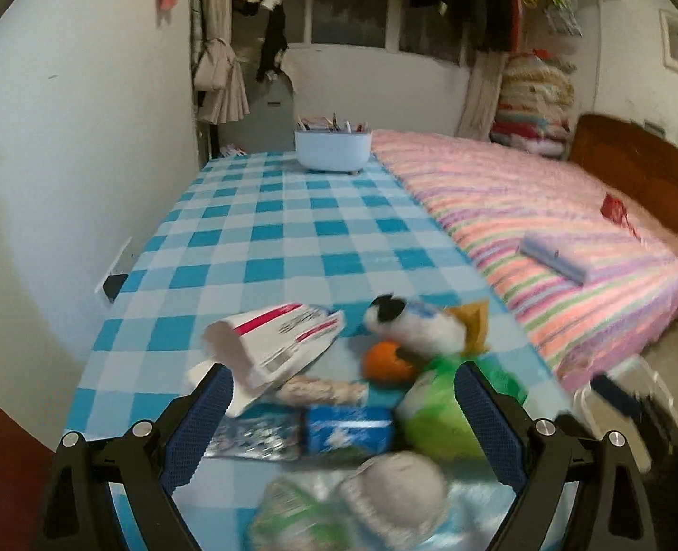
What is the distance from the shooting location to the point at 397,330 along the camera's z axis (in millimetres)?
252

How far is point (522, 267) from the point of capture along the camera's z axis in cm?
43.4

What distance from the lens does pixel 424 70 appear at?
2208 millimetres

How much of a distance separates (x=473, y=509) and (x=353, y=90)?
2803 mm

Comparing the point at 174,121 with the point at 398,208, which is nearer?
the point at 398,208

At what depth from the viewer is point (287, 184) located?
0.676m

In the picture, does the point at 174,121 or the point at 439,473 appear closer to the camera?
the point at 439,473

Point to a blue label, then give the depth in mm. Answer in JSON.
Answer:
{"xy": [347, 429], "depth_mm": 183}

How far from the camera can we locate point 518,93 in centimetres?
192.5

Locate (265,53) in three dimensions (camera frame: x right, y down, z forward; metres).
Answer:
(-0.447, -1.348, 1.357)

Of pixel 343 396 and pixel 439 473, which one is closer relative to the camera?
pixel 439 473

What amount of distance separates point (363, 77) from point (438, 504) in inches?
111.52

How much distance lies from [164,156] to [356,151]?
791 millimetres

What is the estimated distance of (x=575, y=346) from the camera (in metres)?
0.322

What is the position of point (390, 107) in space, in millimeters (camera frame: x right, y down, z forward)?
(478, -1588, 2408)

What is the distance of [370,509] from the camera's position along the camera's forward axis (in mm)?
146

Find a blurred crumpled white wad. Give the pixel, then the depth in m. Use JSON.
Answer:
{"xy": [395, 495], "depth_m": 0.146}

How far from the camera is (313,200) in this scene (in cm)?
60.2

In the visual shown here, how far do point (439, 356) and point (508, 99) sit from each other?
2.953 meters
